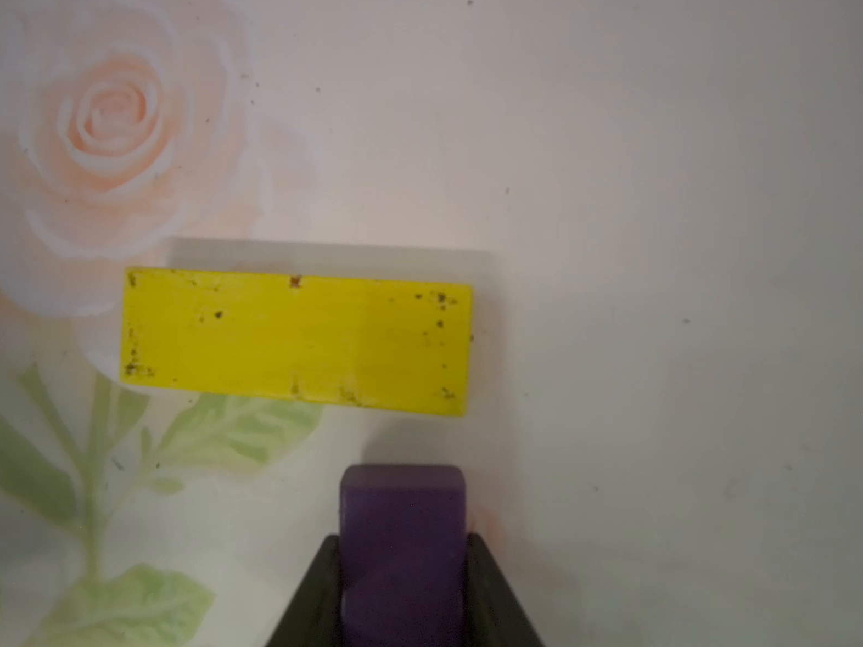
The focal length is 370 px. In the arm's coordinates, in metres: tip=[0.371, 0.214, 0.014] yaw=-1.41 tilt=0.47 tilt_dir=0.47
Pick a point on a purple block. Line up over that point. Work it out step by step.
Purple block: pixel (402, 540)
Spot straight below the gripper: (403, 546)
Gap right in the image: about 0.001 m
Gap up in the image: about 0.007 m
Image right, in the arm's axes = (cos(yaw), sin(yaw)) = (cos(-1.41), sin(-1.41)) = (0.160, -0.987)
Image up, in the arm's axes = (-sin(yaw), cos(yaw)) = (0.987, 0.160)
Move = gap right * image right + gap up * image up = 0.001 * (0.160, -0.987) + 0.007 * (0.987, 0.160) = (0.007, 0.000) m
New position = tip + move = (0.371, 0.214) + (0.007, 0.000) = (0.378, 0.214) m
Distance to move = sqrt(0.007^2 + 0.000^2) = 0.007 m
Already lined up (within 0.02 m)? 0.007 < 0.02, so yes
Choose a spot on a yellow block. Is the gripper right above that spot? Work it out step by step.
Yellow block: pixel (295, 342)
Spot straight below the gripper: (403, 546)
Gap right in the image: about -0.026 m
Gap up in the image: about 0.049 m
Image right, in the arm's axes = (cos(yaw), sin(yaw)) = (cos(-1.41), sin(-1.41)) = (0.160, -0.987)
Image up, in the arm's axes = (-sin(yaw), cos(yaw)) = (0.987, 0.160)
Move = gap right * image right + gap up * image up = -0.026 * (0.160, -0.987) + 0.049 * (0.987, 0.160) = (0.044, 0.034) m
New position = tip + move = (0.371, 0.214) + (0.044, 0.034) = (0.415, 0.248) m
Distance to move = sqrt(0.044^2 + 0.034^2) = 0.056 m
Lined up (within 0.02 m)? 0.056 >= 0.02, so no
